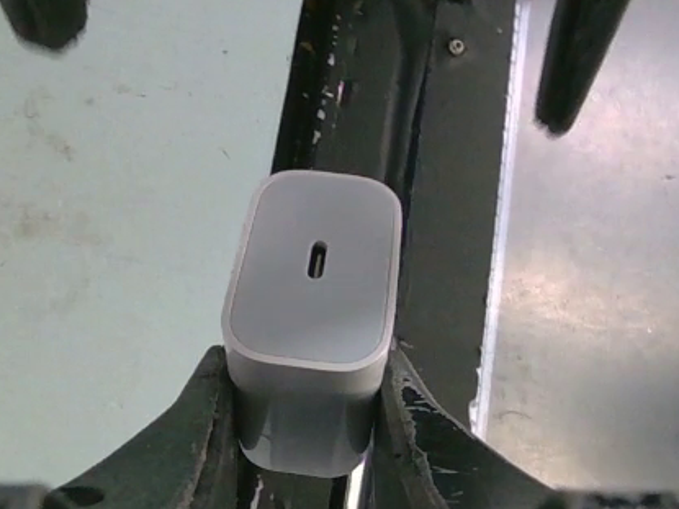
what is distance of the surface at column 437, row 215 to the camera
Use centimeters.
40 cm
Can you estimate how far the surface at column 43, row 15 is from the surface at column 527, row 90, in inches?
15 in
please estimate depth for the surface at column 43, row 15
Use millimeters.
109 mm
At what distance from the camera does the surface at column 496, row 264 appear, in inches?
16 in
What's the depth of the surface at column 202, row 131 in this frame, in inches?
14 in
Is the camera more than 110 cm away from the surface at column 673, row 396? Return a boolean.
False
